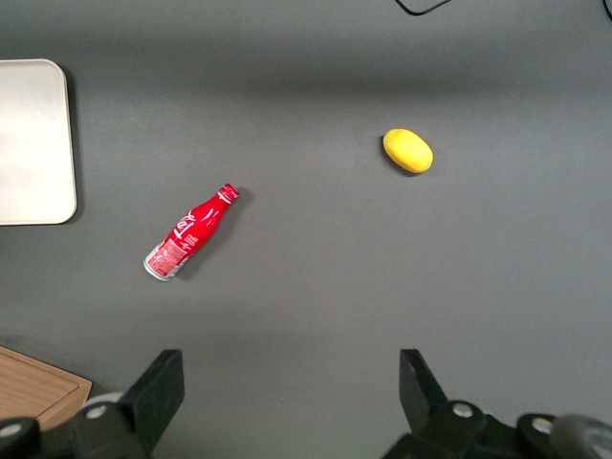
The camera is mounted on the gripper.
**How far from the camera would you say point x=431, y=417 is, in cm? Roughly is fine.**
10 centimetres

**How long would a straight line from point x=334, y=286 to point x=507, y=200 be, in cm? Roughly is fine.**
30 centimetres

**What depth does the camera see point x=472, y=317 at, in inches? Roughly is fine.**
24 inches

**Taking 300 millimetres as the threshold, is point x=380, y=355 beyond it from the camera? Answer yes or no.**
Yes

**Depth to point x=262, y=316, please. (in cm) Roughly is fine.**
61 centimetres

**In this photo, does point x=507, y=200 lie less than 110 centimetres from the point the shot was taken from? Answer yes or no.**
Yes

